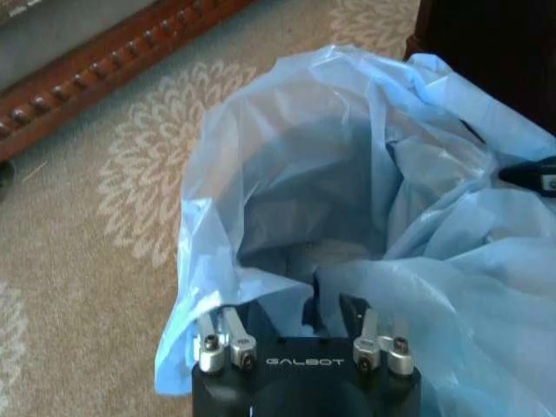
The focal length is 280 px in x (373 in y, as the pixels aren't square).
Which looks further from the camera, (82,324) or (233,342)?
(82,324)

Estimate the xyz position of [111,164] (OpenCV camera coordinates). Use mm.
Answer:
(-393, -81, 651)

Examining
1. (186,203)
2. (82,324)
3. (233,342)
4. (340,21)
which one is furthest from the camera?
(340,21)

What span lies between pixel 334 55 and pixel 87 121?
736 millimetres

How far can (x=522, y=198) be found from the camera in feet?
0.64

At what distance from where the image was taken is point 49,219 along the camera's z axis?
0.61 metres

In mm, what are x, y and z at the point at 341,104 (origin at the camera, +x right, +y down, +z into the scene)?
(50, -67, 236)

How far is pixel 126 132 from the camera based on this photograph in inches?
27.12

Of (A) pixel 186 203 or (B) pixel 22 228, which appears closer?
(A) pixel 186 203

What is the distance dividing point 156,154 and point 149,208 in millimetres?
113

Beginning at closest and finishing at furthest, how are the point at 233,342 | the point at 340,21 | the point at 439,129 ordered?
the point at 233,342, the point at 439,129, the point at 340,21

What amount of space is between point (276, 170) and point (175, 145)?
0.48m

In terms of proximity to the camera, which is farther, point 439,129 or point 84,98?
point 84,98

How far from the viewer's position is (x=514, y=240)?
177 mm

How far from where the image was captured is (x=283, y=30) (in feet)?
2.50

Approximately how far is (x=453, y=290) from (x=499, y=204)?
6.2 centimetres

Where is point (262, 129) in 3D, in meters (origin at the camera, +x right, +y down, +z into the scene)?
(-0.015, -0.049, 0.226)

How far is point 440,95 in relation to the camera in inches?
8.64

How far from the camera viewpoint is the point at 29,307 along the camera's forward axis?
52.2cm

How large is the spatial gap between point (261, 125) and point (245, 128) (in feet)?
0.04

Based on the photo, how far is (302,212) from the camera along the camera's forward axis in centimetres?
27.0

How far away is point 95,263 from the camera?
1.782 ft

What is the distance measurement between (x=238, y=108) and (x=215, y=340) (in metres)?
0.15
